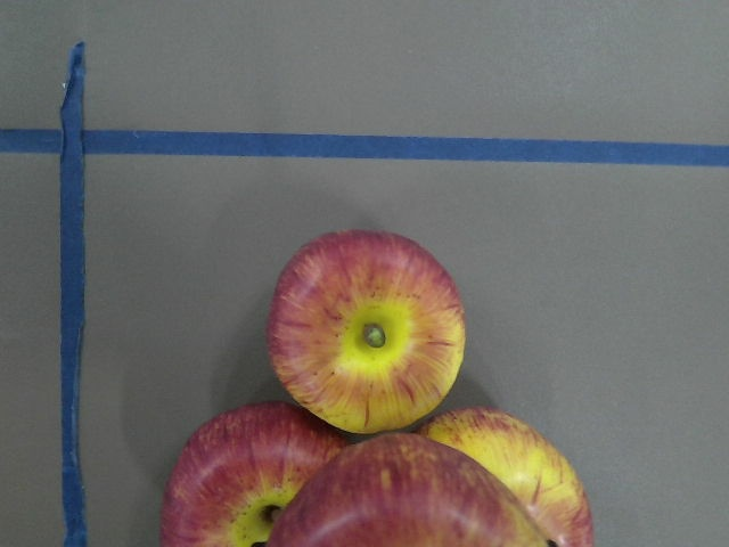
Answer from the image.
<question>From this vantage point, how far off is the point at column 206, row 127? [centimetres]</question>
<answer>About 21.4 centimetres from the camera.</answer>
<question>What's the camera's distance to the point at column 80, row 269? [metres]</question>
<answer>I'd estimate 0.212 metres.</answer>
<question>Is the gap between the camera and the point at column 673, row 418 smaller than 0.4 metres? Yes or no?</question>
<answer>Yes.</answer>
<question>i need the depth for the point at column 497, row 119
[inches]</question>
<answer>The camera is 8.7 inches from the point at column 497, row 119.</answer>
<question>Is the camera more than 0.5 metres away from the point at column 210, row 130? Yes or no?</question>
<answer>No.</answer>
